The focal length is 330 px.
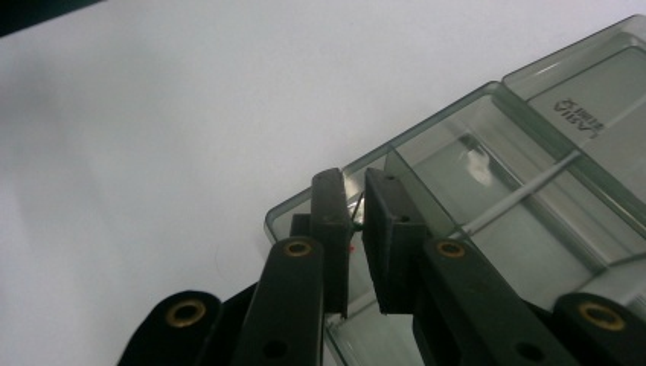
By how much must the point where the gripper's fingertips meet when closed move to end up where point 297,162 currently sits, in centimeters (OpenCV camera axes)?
(-2.3, -1.8, 8.2)

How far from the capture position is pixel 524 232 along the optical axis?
16.6 cm

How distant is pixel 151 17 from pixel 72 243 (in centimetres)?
18.0

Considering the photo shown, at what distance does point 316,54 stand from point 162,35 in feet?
0.393

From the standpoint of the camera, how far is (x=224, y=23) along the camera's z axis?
0.817 feet

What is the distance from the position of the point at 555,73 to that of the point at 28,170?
0.326 m

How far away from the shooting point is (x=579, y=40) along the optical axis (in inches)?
8.50

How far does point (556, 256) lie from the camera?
0.160 m

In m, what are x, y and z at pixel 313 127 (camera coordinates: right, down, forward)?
(-0.006, -0.034, 0.204)

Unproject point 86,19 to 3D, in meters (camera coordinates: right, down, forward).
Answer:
(-0.188, -0.130, 0.262)

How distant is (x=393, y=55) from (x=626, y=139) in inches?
5.59

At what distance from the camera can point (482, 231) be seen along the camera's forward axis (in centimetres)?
16.8

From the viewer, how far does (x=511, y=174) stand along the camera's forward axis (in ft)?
0.593

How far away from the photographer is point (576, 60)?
200 mm

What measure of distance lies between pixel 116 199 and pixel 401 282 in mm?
181

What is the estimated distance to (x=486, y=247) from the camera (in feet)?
0.539

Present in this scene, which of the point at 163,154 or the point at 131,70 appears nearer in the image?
the point at 163,154

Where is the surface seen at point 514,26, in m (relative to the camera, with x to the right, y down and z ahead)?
(0.133, -0.108, 0.229)

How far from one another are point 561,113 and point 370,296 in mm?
143

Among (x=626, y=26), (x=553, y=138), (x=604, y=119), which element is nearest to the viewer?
(x=553, y=138)

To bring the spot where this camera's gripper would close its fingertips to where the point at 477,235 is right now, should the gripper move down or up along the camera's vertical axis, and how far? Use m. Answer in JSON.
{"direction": "down", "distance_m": 0.020}

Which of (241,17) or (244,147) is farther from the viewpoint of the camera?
(241,17)

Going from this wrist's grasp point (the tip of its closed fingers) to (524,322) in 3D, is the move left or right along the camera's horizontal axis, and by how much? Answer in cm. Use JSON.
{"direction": "right", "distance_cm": 2.2}

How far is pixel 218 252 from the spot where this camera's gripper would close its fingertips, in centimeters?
9.3

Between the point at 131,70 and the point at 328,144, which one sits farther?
the point at 131,70

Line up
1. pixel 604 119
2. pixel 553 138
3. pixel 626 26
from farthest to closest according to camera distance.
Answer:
pixel 626 26 > pixel 604 119 > pixel 553 138

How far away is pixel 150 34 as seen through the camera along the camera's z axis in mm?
249
